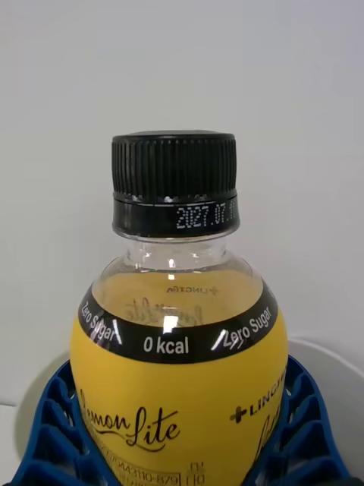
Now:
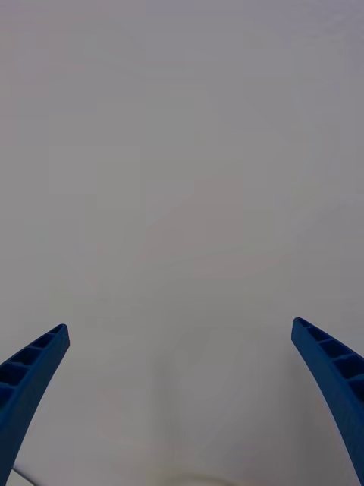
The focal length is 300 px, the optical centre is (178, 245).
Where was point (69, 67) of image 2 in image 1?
out of view
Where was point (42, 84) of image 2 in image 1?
out of view
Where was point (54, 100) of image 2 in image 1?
out of view
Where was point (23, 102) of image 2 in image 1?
out of view
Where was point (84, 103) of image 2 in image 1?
out of view
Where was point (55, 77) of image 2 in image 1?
out of view
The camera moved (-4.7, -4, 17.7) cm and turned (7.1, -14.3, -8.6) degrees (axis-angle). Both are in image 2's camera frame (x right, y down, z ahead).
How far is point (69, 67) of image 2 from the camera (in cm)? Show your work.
Match in image 1: out of view, so can't triangulate
Depth by eye ≈ 29.8 cm
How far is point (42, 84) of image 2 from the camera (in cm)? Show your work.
Match in image 1: out of view, so can't triangulate
Depth by eye ≈ 30.5 cm
